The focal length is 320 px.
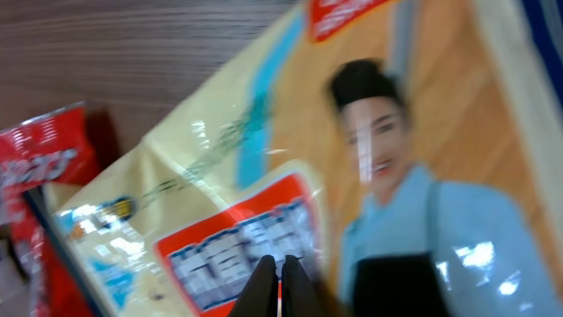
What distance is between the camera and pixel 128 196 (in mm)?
132

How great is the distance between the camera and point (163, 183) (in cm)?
12.6

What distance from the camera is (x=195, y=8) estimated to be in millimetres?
133

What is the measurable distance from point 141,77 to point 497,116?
0.152 meters

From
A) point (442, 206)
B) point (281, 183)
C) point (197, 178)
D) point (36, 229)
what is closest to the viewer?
point (442, 206)

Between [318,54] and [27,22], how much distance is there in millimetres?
215

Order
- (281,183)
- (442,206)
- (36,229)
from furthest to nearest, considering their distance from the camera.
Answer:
(36,229) > (281,183) > (442,206)

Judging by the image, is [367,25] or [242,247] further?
[242,247]

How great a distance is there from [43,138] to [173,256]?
0.408ft

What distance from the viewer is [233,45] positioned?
12.8 cm

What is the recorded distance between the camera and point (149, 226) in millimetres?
127

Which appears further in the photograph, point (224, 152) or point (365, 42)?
point (224, 152)

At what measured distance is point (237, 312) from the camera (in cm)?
6.1

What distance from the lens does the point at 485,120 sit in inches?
2.45

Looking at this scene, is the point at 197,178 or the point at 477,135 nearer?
the point at 477,135

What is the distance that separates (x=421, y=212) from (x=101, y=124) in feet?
0.593

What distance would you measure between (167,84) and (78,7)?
0.075 metres

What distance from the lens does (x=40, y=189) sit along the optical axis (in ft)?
0.529

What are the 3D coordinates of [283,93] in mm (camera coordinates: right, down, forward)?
(1, -18, 86)

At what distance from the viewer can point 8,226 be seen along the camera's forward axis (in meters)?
0.273

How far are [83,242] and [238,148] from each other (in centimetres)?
9.2

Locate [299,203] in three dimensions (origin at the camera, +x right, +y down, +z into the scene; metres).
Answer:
(0.005, 0.013, 0.091)

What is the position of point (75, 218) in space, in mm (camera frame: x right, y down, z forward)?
(-93, 27, 140)
